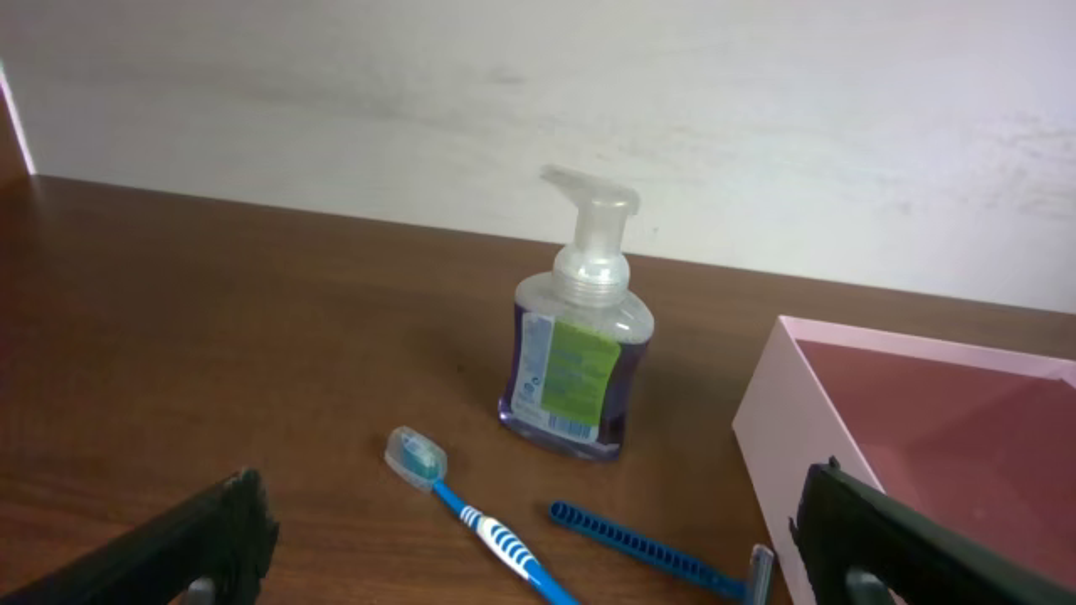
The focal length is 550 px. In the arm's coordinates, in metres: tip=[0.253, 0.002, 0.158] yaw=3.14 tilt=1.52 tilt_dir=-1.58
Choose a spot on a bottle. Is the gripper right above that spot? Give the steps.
Bottle: pixel (584, 321)
Spot straight below the gripper: below the picture
Offset right in the picture ~ 0.034 m
Offset up in the picture ~ 0.183 m
Picture right, in the arm's axes = (cos(yaw), sin(yaw)) = (cos(3.14), sin(3.14)) = (-1.000, 0.002)
Picture up, in the arm's axes = (-sin(yaw), cos(yaw)) = (-0.002, -1.000)
Move = offset right * picture right + offset up * picture up = 0.034 * (-1.000, 0.002) + 0.183 * (-0.002, -1.000) = (-0.034, -0.183) m
New position = tip + move = (0.253, 0.002) + (-0.034, -0.183) = (0.219, -0.181) m
Length of the move = sqrt((-0.034)**2 + (-0.183)**2) = 0.186 m
Lined up (within 0.02 m)? 0.186 >= 0.02, so no
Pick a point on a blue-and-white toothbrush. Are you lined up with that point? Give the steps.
Blue-and-white toothbrush: pixel (416, 459)
Spot straight below the gripper: below the picture
Offset right in the picture ~ -0.047 m
Offset up in the picture ~ 0.153 m
Picture right, in the arm's axes = (cos(yaw), sin(yaw)) = (cos(3.14), sin(3.14)) = (-1.000, 0.002)
Picture up, in the arm's axes = (-sin(yaw), cos(yaw)) = (-0.002, -1.000)
Move = offset right * picture right + offset up * picture up = -0.047 * (-1.000, 0.002) + 0.153 * (-0.002, -1.000) = (0.047, -0.153) m
New position = tip + move = (0.253, 0.002) + (0.047, -0.153) = (0.300, -0.151) m
Length of the move = sqrt(0.047**2 + (-0.153)**2) = 0.160 m
Lined up (within 0.02 m)? 0.160 >= 0.02, so no
